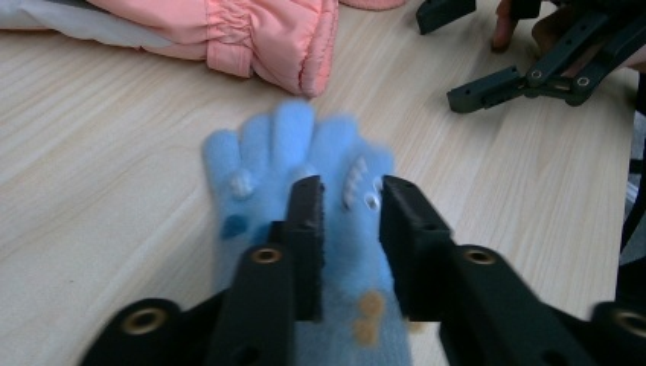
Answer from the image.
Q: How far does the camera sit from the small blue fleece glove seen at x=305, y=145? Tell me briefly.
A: Close to 17.2 cm.
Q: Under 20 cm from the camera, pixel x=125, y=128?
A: yes
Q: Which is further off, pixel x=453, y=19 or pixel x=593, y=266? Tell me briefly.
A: I think pixel x=453, y=19.
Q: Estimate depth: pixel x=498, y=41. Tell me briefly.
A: That's 25.1 cm.
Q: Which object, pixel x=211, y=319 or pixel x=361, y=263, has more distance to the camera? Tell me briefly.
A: The more distant is pixel x=361, y=263.
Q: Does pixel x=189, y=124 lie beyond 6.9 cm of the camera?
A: yes
